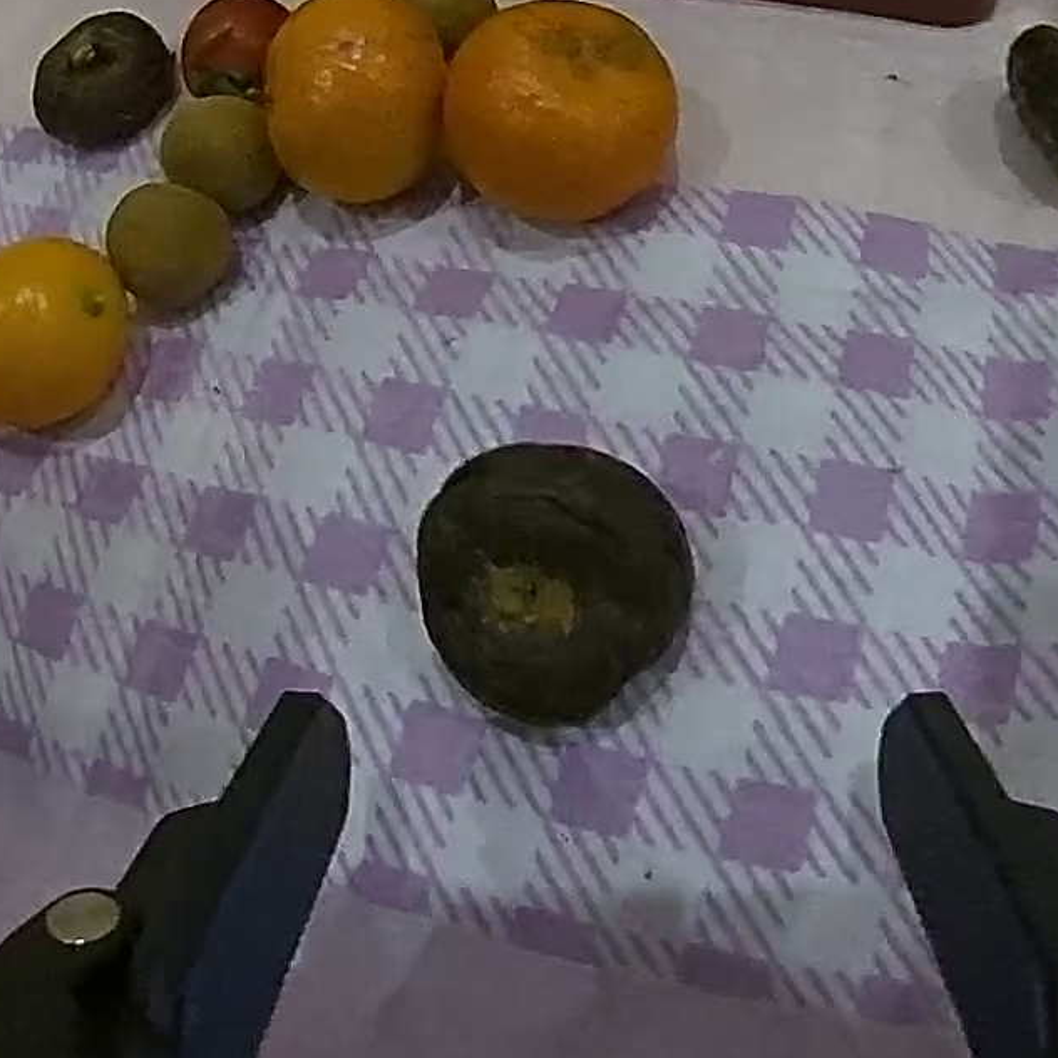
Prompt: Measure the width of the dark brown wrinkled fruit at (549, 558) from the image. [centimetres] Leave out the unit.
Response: 3.6

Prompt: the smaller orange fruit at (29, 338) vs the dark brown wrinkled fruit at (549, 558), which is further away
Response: smaller orange fruit

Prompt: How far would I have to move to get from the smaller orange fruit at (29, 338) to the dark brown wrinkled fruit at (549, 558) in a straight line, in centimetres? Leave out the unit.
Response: 10.1

